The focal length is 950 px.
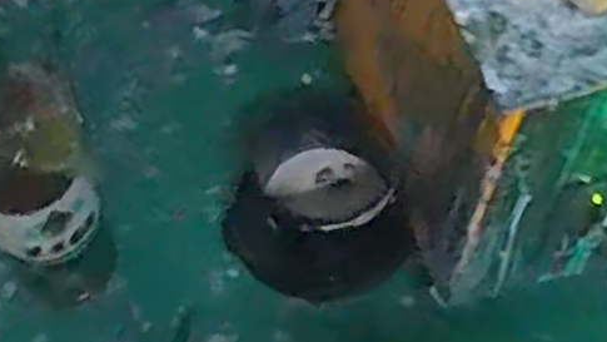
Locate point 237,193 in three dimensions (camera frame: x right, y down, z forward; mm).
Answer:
(-45, 15, 641)

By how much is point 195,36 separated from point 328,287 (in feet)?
0.736

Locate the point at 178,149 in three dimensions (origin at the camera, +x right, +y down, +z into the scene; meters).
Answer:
(-0.086, -0.015, 0.652)

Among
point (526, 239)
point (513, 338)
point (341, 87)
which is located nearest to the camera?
point (526, 239)

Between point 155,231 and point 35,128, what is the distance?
0.186 metres

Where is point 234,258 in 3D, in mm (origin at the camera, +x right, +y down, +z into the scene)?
(-45, 57, 614)

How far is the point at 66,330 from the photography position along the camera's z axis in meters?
0.575

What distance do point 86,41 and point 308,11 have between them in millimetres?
168

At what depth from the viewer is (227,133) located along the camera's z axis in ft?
2.162

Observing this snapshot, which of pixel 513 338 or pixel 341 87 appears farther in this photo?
pixel 341 87

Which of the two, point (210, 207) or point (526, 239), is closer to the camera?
point (526, 239)

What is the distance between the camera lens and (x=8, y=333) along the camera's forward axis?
575 millimetres

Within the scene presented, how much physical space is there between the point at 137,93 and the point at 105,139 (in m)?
0.045

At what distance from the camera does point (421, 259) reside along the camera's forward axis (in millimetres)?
611

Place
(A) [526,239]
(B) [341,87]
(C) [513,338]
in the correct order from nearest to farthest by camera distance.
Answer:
(A) [526,239], (C) [513,338], (B) [341,87]

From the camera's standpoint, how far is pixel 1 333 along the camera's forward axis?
0.576 meters

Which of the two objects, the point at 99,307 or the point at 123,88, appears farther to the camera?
the point at 123,88

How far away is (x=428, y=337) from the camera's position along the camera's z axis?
604mm

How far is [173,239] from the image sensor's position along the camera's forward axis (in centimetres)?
61.4

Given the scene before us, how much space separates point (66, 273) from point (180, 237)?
0.076 m

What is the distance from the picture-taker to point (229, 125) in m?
0.663

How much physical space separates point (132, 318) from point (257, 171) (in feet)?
0.449

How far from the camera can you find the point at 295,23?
2.318ft
